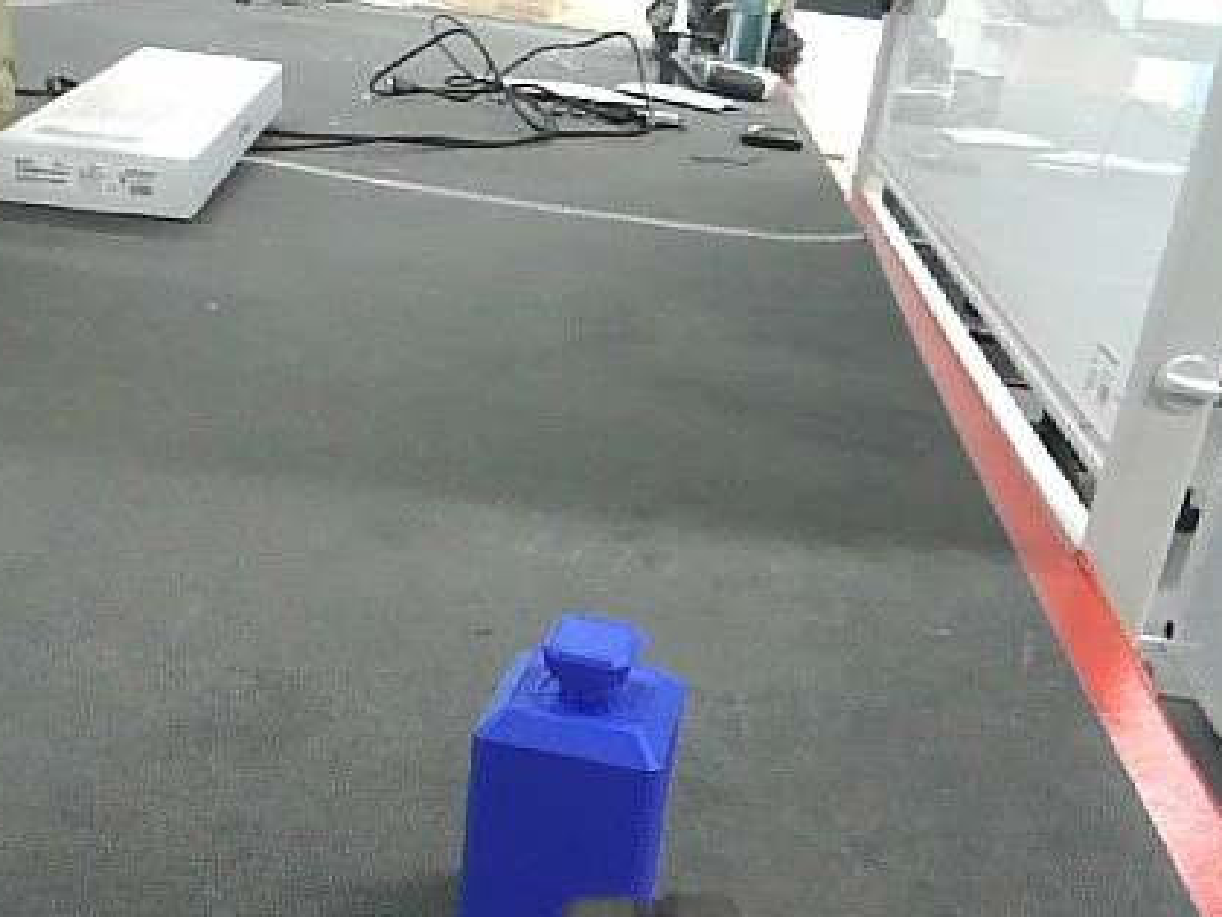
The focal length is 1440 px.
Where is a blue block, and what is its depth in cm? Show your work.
Position in the image: (571, 822)
Edge pixels: (468, 785), (664, 814)
Apparent span = √((664 − 468)² + (814 − 785)²) = 198 px
Actual span ≈ 4.6 cm
Distance = focal length × actual span ÷ apparent span = 1440 × 4.6 ÷ 198 = 33.5 cm
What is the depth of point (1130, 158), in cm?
74.3
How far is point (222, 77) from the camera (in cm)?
136.1
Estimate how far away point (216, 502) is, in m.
0.605
